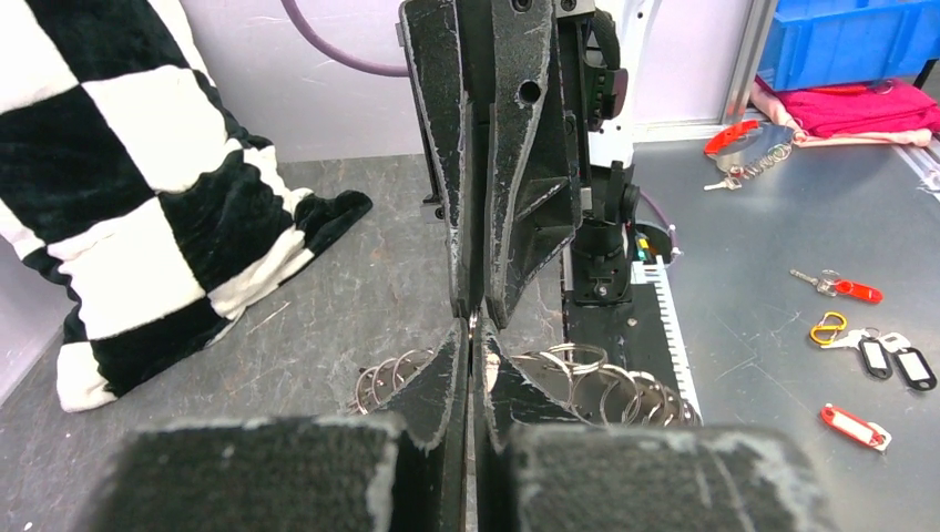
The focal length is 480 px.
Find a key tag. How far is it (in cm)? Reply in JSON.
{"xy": [872, 351], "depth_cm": 49.6}
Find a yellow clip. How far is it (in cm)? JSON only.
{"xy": [824, 327], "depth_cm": 52.4}
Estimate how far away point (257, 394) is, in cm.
56.2
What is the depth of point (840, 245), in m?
0.604
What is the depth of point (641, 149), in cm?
80.0
